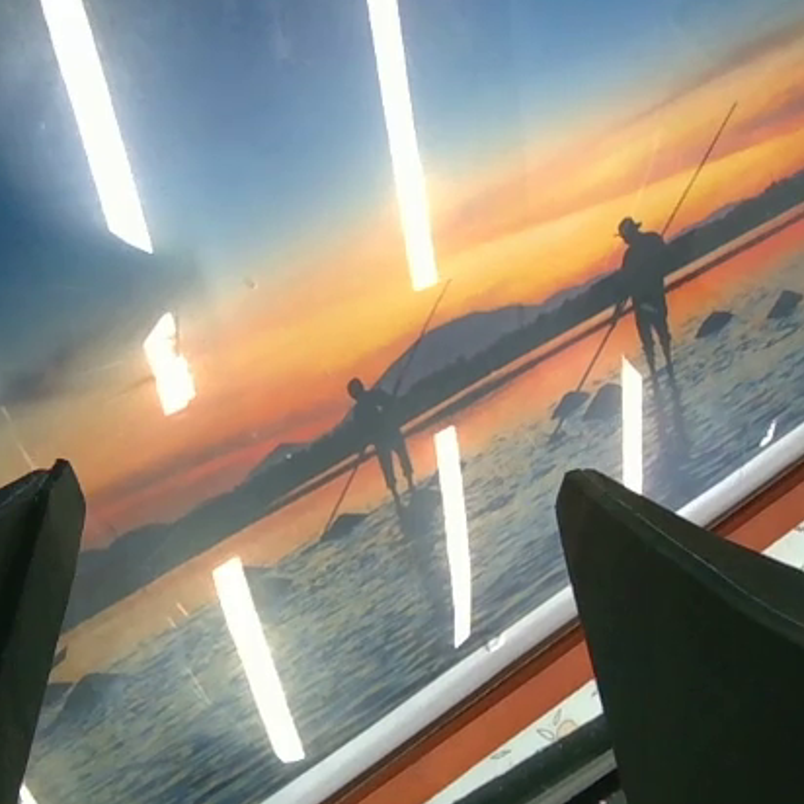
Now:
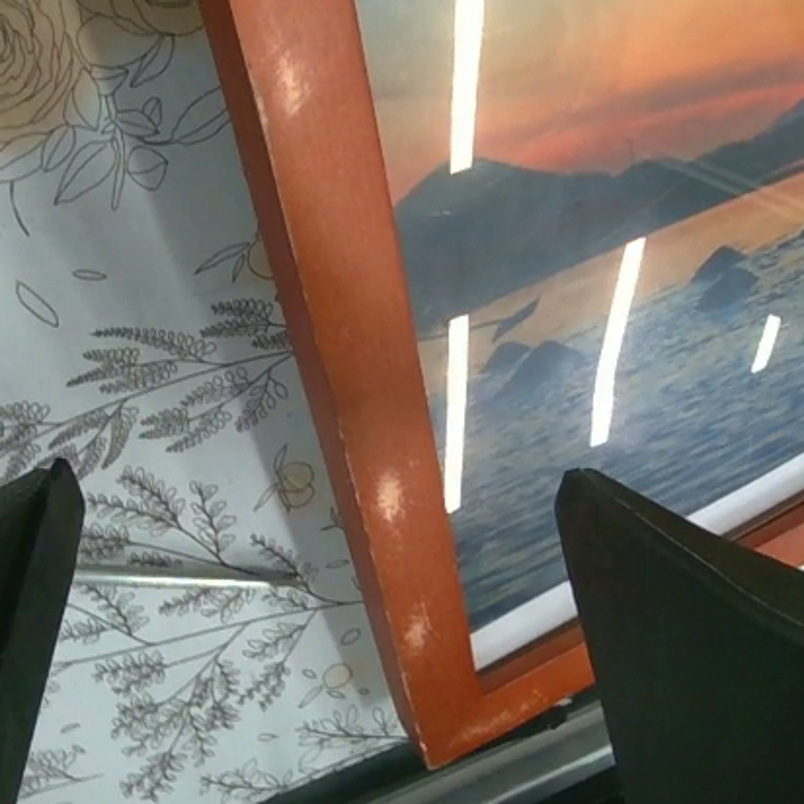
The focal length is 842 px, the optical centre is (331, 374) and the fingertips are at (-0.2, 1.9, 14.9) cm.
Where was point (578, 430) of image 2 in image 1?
[153, 730]
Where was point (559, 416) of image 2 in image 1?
[127, 724]
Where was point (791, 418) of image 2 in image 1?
[385, 671]
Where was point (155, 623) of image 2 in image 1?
out of view
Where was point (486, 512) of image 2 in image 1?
out of view
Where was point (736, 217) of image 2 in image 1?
[244, 545]
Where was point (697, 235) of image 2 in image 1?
[209, 566]
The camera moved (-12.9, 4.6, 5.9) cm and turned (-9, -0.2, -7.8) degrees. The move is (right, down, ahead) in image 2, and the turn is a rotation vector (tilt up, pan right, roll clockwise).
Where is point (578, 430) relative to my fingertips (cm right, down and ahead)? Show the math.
In image 1: (153, 730)
Lens distortion: small
Without the rotation = (153, 730) rotated by (9, 0.2, 7.8) degrees = (129, 558)
Disparity in x = 129 − 578 = -449 px
Pixels from centre = 129 − 331 = -202 px
Depth = (focal length × move right − pixels from centre × move ahead) / disparity = (842 × (-12.9) − (-202) × 5.9) / (-449) = (-10861.8 − (-1191.8)) / (-449) = -9670 / (-449) = 21.5 cm
Right of the camera = (x − centre x) × depth / focal length = (578 − 331) × 21.5 / 842 = 6.3 cm
Down from the camera = (y − centre y) × depth / focal length = (430 − 374) × 21.5 / 842 = 1.4 cm
Offset = (right, down, depth) − fingertips = (6.3, 1.4, 21.5) − (-0.2, 1.9, 14.9) = (6.5, -0.5, 6.6) cm
Between the fingers? no
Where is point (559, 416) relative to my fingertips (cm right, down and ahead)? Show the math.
In image 1: (127, 724)
Lens distortion: small
Without the rotation = (127, 724) rotated by (9, 0.2, 7.8) degrees = (105, 549)
Disparity in x = 105 − 559 = -454 px
Pixels from centre = 105 − 331 = -226 px
Depth = (focal length × move right − pixels from centre × move ahead) / disparity = (842 × (-12.9) − (-226) × 5.9) / (-454) = (-10861.8 − (-1333.4)) / (-454) = -9528.4 / (-454) = 21.0 cm
Right of the camera = (x − centre x) × depth / focal length = (559 − 331) × 21.0 / 842 = 5.7 cm
Down from the camera = (y − centre y) × depth / focal length = (416 − 374) × 21.0 / 842 = 1.0 cm
Offset = (right, down, depth) − fingertips = (5.7, 1.0, 21.0) − (-0.2, 1.9, 14.9) = (5.9, -0.9, 6.1) cm
Between the fingers? no
